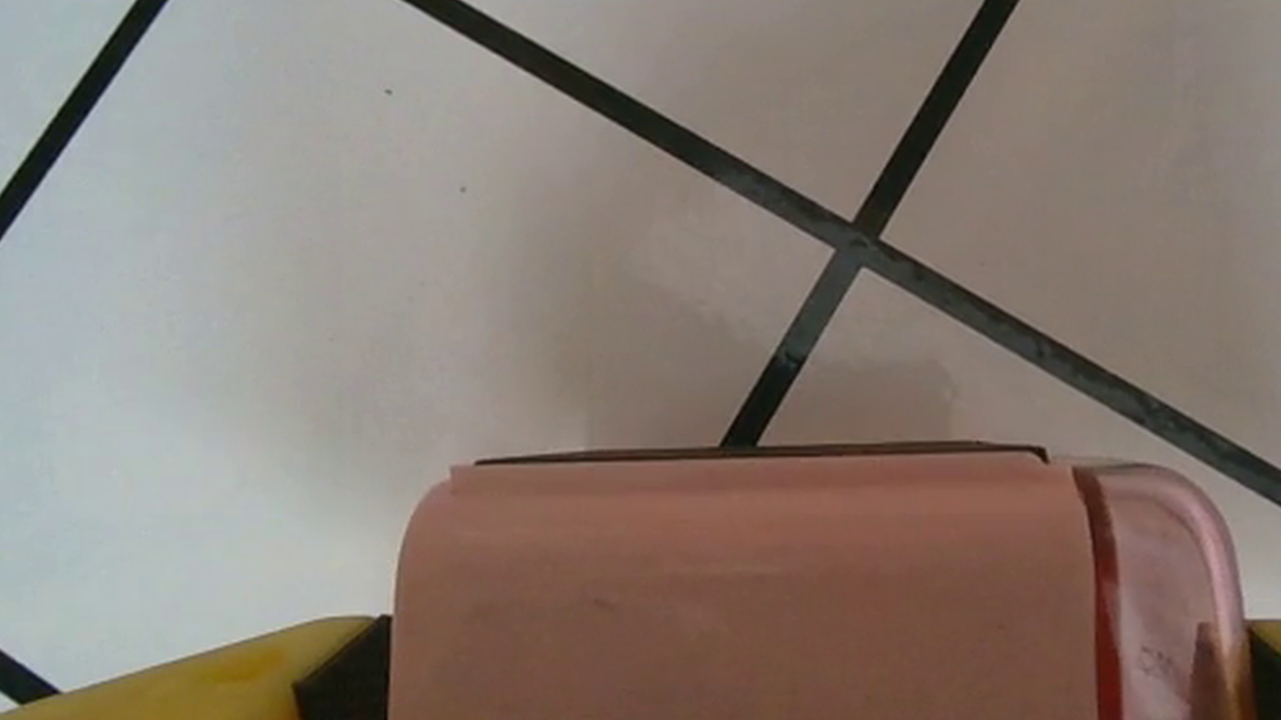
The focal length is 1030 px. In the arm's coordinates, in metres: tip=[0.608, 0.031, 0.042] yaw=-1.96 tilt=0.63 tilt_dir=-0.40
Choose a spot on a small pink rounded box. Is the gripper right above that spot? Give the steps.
Small pink rounded box: pixel (747, 677)
Spot straight below the gripper: (811, 669)
Gap right in the picture: about -0.005 m
Gap up in the picture: about 0.003 m
Picture right, in the arm's axes = (cos(yaw), sin(yaw)) = (cos(-1.96), sin(-1.96)) = (-0.379, -0.925)
Picture up, in the arm's axes = (-sin(yaw), cos(yaw)) = (0.925, -0.379)
Move = gap right * picture right + gap up * picture up = -0.005 * (-0.379, -0.925) + 0.003 * (0.925, -0.379) = (0.005, 0.003) m
New position = tip + move = (0.608, 0.031) + (0.005, 0.003) = (0.613, 0.034) m
Distance to move = sqrt(0.005^2 + 0.003^2) = 0.006 m
Lined up (within 0.02 m)? 0.006 < 0.02, so yes
